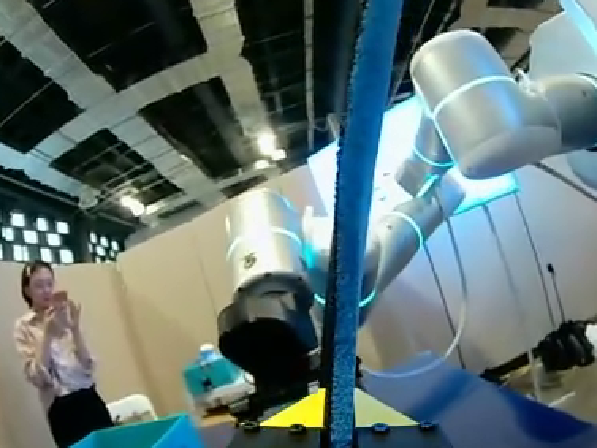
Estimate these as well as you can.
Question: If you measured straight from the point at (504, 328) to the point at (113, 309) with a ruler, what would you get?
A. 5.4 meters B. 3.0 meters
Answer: B

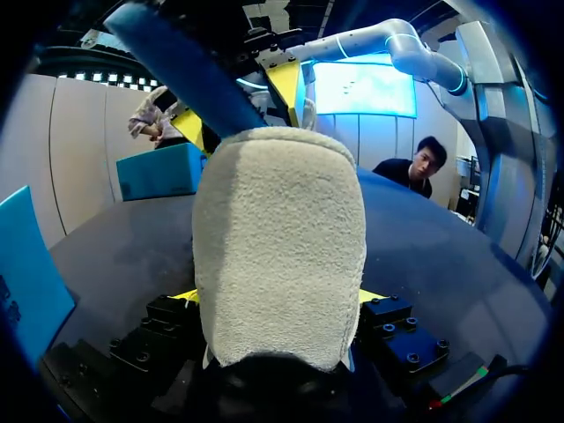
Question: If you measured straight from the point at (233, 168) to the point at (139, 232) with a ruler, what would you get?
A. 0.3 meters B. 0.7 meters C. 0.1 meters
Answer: A

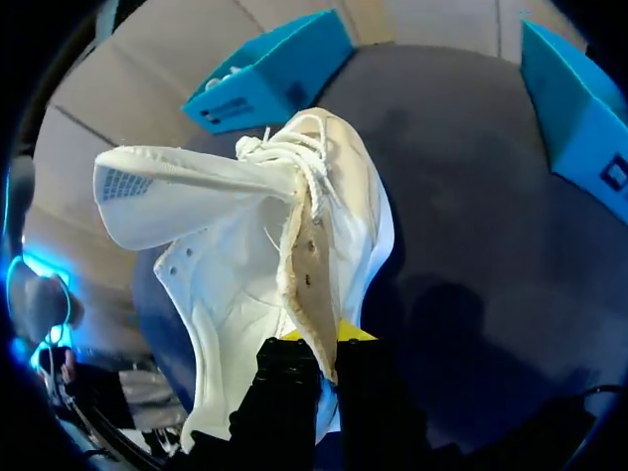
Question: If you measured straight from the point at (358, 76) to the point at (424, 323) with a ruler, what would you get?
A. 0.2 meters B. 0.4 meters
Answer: B

